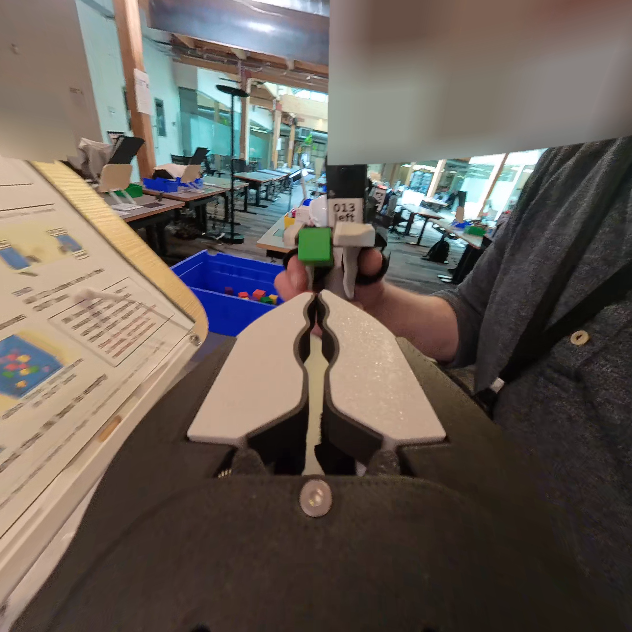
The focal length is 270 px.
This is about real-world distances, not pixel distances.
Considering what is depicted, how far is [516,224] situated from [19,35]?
8.21m

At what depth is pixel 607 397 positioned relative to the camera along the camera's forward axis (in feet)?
0.62

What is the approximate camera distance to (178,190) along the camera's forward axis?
321.4cm

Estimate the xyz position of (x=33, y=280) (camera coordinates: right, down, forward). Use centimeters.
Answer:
(-19.9, -2.5, 18.7)

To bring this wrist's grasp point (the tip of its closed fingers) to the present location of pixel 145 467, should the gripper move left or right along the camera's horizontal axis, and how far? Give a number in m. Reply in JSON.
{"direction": "left", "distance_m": 0.037}

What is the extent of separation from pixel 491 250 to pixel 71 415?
0.49m

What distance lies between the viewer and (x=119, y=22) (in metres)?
3.06

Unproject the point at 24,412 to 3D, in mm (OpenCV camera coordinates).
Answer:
(-166, 55, 151)

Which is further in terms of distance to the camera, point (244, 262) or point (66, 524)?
point (244, 262)

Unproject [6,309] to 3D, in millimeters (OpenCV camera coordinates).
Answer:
(-195, -4, 167)

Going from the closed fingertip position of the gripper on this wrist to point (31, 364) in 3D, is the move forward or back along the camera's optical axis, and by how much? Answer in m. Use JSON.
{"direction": "forward", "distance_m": 0.021}

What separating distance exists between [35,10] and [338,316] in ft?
26.26

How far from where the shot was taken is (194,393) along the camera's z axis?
74mm

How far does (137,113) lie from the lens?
11.325 feet

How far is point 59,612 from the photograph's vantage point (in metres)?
0.04

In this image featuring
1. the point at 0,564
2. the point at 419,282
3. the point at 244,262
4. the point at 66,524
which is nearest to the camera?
the point at 0,564

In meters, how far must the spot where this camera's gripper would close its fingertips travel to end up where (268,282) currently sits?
0.57

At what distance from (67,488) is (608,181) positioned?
0.42 m

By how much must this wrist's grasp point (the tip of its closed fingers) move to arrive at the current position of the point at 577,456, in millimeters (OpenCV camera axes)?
(199, 118, 59)

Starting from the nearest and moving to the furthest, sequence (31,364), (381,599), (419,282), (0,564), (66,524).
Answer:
(381,599), (0,564), (31,364), (66,524), (419,282)

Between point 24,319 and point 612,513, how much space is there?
0.41 m

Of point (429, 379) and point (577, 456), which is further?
point (577, 456)

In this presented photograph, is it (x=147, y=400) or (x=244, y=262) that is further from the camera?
(x=244, y=262)

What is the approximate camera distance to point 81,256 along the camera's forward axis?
0.22 meters

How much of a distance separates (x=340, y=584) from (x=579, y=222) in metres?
0.31

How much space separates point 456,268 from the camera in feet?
13.90

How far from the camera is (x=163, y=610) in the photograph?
37mm
